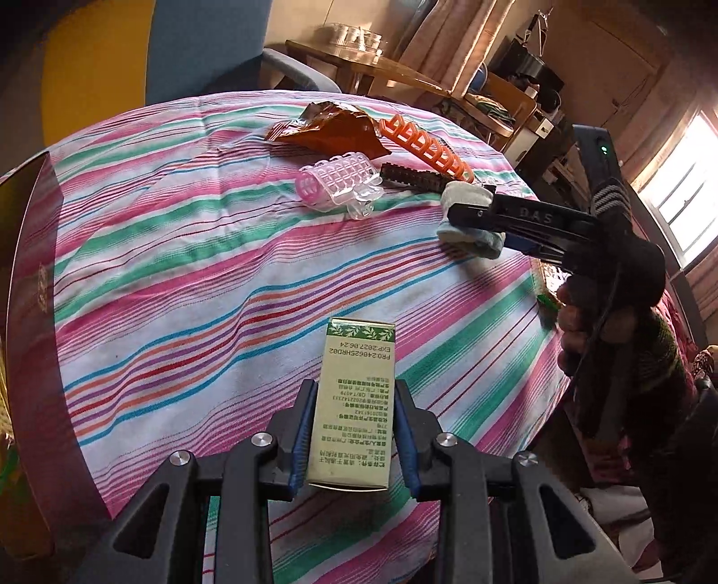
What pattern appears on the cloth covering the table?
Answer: Multicoloured stripes
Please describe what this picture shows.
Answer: A black gripper holds a small printed box above a cloth-covered table, while a second gripper device at the right holds a pale object near several plastic items and a crumpled wrapper.
Who's closer to the camera, the green-and-cream carton seen at (357, 404) or the striped counter seen at (179, 279)?
Answer: green-and-cream carton
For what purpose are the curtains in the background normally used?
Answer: They are normally used to cover a window in order to block light or provide privacy.
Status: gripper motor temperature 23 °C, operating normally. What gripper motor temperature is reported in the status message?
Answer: 23 °C
